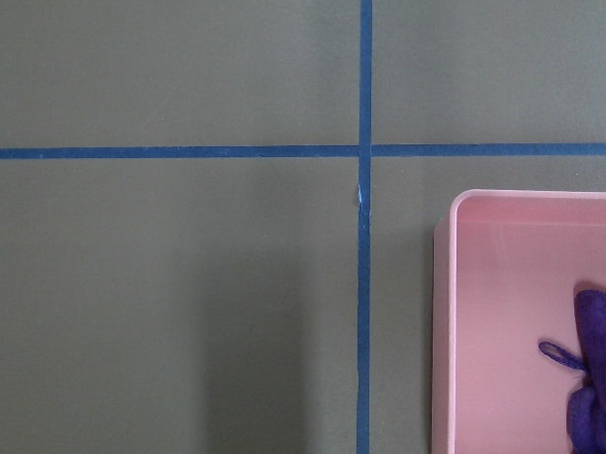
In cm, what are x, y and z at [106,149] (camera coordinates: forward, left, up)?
(40.4, 17.3, 6.8)

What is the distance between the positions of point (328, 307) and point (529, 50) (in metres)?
0.27

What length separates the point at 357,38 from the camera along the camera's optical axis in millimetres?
388

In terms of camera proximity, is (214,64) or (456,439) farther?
(214,64)

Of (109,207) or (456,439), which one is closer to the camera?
(456,439)

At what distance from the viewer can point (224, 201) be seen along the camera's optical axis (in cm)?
39.1

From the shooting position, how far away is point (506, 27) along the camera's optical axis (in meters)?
0.38

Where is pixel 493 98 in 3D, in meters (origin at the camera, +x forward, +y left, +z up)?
(0.375, -0.157, 0.106)

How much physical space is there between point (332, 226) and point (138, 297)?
0.18m

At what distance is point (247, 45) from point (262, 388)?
0.29 meters

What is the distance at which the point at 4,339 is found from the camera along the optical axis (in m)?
0.40

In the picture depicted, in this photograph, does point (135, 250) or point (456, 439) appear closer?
point (456, 439)

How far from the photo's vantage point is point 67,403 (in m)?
0.39

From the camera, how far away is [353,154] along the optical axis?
383 millimetres

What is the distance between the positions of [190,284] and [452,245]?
220mm

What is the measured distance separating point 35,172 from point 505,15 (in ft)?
1.41

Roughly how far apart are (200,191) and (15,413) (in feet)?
0.82

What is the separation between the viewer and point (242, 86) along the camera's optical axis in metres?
0.40

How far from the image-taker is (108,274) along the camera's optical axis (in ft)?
1.30

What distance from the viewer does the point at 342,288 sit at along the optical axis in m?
0.38

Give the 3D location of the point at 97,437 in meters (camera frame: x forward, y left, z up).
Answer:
(0.389, 0.173, -0.178)
